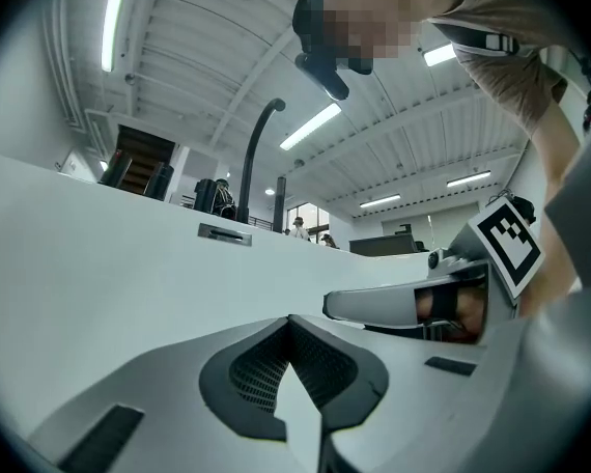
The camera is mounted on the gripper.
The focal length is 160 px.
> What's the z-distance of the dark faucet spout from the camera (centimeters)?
39.6 centimetres
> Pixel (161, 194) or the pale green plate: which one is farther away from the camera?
not found
